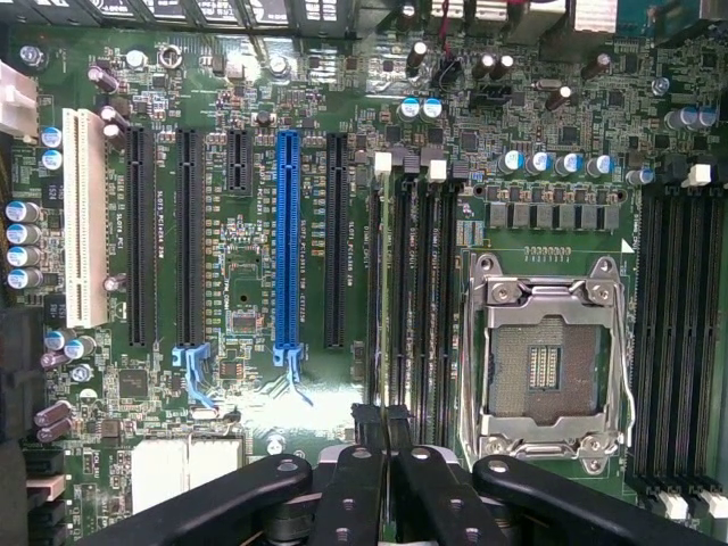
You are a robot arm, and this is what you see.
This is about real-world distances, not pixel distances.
The Euclidean distance from point column 613, row 315 to point column 205, row 323 measures 183 millimeters.
Point column 40, row 97 and point column 267, row 75 are 94 millimeters apart.
Seen from the camera, point column 40, row 97 lies at a depth of 184 millimeters.
